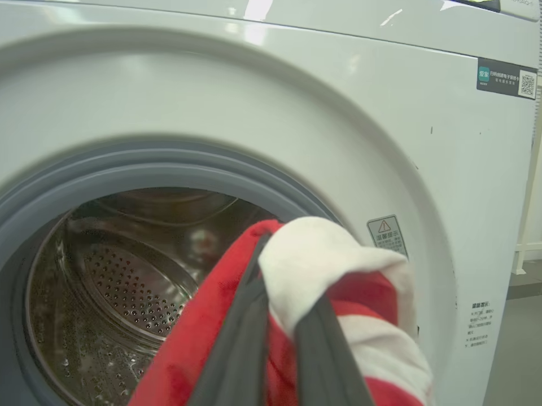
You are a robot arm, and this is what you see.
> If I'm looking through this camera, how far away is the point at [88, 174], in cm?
roughly 17.6 centimetres
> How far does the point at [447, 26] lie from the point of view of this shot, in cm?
roughly 17.4 centimetres
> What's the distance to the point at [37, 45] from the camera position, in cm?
roughly 16.1 centimetres
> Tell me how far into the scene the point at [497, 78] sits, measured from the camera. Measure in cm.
roughly 18.7 centimetres
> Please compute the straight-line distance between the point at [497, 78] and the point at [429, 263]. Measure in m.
roughly 0.148 metres
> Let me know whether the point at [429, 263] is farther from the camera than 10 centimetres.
yes
